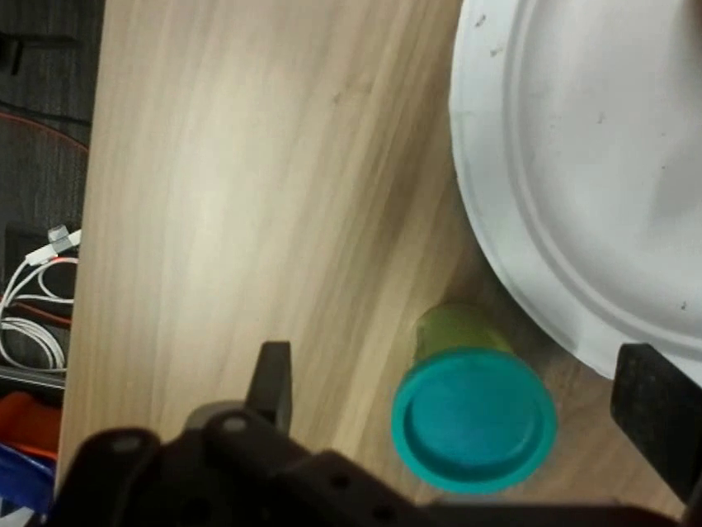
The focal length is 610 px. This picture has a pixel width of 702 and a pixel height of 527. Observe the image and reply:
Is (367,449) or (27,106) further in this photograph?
(27,106)

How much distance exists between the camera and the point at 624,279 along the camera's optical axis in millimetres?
218

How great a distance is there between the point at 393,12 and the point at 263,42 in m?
0.045

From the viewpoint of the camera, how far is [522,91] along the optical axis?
0.634 ft

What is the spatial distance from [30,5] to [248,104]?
4.168 feet

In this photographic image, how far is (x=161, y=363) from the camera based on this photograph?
0.829 ft

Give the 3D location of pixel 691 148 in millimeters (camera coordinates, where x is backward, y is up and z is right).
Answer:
(-206, 39, 114)

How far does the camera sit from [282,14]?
0.667ft

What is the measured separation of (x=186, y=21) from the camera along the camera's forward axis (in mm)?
206

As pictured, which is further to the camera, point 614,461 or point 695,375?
point 614,461

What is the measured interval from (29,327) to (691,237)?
62.62 inches

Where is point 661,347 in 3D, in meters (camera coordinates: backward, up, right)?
(-0.212, -0.029, 0.109)

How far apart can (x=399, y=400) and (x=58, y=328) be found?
1518 millimetres

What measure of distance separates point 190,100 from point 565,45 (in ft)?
0.418

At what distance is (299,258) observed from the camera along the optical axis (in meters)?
0.232

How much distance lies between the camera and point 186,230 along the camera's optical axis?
232 millimetres

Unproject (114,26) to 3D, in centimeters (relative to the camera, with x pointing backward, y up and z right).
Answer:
(-20.9, 8.1, -8.1)

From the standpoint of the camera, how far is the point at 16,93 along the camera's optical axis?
131.1 centimetres

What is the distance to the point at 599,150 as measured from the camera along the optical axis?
20.8 centimetres

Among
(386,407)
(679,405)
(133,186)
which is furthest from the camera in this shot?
(386,407)

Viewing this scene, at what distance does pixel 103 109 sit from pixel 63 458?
0.534ft

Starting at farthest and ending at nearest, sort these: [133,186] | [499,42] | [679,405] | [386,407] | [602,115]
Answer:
1. [386,407]
2. [133,186]
3. [602,115]
4. [499,42]
5. [679,405]

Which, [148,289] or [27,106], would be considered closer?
[148,289]
